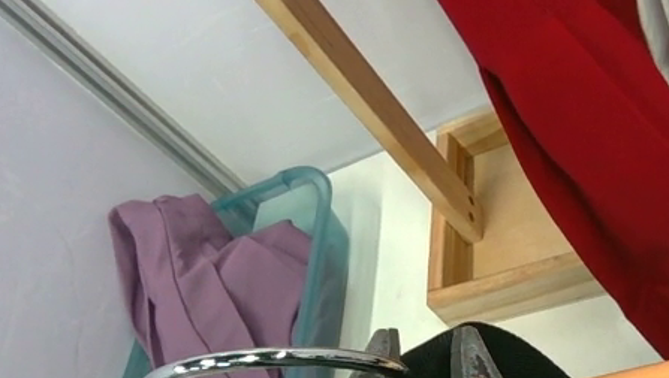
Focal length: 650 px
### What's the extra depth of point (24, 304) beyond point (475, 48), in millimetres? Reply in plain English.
Taking point (475, 48) as the reference, point (24, 304) is farther away by 418mm.

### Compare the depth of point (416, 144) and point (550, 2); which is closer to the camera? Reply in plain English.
Of point (416, 144) and point (550, 2), nearest the camera position is point (550, 2).

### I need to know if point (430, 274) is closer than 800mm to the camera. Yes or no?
Yes.

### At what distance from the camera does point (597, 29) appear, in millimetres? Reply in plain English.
Point (597, 29) is at a depth of 246mm.

